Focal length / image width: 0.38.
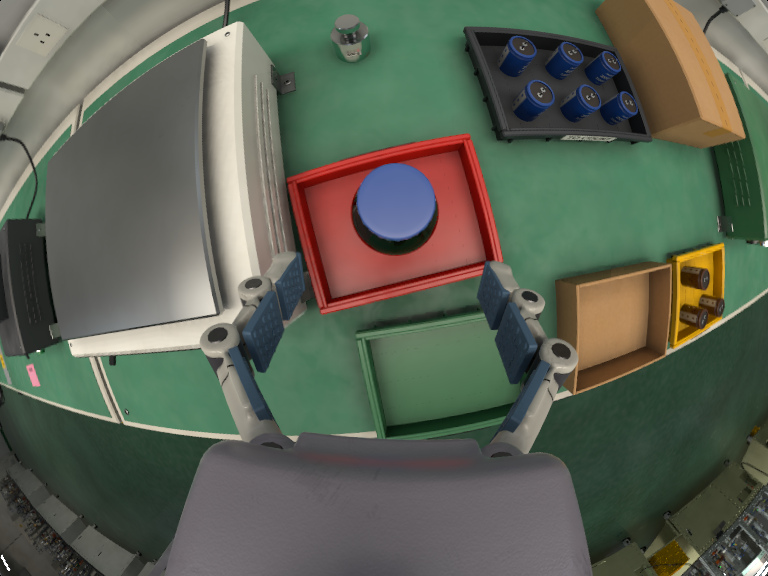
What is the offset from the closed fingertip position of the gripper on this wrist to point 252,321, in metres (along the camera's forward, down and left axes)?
(-0.044, 0.015, 0.051)

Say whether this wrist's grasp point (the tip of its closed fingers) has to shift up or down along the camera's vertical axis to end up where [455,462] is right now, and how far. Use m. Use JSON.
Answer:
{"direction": "down", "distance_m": 0.036}

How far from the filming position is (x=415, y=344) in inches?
12.84

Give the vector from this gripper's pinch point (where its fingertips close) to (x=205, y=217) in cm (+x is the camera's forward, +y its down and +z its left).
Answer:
(4.6, -5.1, 14.0)

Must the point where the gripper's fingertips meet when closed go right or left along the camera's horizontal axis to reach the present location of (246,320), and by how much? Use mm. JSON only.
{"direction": "left", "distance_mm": 55}

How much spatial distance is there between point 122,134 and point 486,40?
42.9 centimetres

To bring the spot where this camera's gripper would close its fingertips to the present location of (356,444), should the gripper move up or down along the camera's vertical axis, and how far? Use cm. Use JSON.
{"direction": "down", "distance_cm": 3.4}

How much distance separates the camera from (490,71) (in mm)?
274

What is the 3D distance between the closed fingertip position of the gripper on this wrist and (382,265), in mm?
174

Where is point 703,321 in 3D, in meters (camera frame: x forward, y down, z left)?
(0.257, 0.054, -0.518)

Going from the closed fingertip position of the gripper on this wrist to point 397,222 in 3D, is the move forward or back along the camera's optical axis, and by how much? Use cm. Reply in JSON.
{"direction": "forward", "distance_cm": 2.7}

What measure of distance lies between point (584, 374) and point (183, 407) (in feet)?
1.98

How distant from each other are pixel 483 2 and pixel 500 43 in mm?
98

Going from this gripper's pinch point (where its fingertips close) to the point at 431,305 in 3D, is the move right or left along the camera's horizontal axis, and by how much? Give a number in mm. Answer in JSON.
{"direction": "right", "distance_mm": 50}

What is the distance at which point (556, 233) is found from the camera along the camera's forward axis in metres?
0.30

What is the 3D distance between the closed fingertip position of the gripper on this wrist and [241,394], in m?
0.09

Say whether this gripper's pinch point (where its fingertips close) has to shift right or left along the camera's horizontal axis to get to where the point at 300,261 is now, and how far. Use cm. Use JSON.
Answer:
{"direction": "left", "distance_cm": 4.6}

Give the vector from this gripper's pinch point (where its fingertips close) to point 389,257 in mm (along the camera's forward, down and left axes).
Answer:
(171, -30, -2)

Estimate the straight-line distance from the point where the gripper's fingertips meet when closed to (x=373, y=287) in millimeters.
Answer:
177

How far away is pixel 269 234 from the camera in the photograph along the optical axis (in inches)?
9.27
